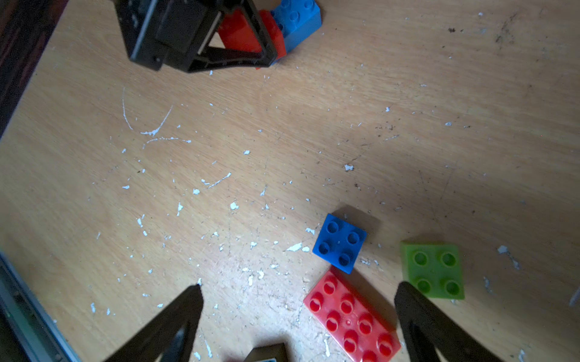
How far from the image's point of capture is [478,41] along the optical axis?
163 mm

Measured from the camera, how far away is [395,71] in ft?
0.586

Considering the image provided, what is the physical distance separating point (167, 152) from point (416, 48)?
27.5 centimetres

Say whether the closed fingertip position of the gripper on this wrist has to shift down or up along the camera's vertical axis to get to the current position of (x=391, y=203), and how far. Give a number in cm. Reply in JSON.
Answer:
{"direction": "up", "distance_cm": 3.2}

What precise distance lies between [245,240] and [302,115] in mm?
126

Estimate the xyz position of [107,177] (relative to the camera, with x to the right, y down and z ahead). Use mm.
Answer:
(-240, -3, 263)

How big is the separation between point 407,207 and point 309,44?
0.566 feet

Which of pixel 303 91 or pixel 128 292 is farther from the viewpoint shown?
pixel 128 292

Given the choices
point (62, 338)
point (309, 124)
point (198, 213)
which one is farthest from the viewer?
point (62, 338)

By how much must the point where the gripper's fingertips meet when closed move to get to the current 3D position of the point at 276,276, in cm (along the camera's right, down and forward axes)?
(-1.5, 3.1, 8.7)

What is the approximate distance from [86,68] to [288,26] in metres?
0.336

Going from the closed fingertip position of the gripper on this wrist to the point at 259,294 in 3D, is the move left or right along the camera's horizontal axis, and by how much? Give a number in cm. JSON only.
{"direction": "left", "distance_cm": 3.0}

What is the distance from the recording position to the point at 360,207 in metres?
0.171

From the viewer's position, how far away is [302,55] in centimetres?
20.7

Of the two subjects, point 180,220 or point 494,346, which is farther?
point 180,220

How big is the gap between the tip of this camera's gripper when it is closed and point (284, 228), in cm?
9.2

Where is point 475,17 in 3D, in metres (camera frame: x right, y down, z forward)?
(0.150, -0.125, 0.167)

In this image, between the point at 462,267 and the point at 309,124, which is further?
the point at 309,124

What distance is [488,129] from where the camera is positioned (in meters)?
0.153

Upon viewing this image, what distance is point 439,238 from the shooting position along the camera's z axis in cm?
15.2

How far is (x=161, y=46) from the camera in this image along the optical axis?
11.4cm

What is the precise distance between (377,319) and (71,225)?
37.8cm

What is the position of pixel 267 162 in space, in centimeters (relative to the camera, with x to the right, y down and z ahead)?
(-2.4, -1.5, 20.1)

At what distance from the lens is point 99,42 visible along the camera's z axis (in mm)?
311

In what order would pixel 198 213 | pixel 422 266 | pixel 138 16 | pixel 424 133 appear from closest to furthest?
pixel 138 16
pixel 422 266
pixel 424 133
pixel 198 213

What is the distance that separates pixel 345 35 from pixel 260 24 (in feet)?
0.301

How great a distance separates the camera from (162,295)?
0.702ft
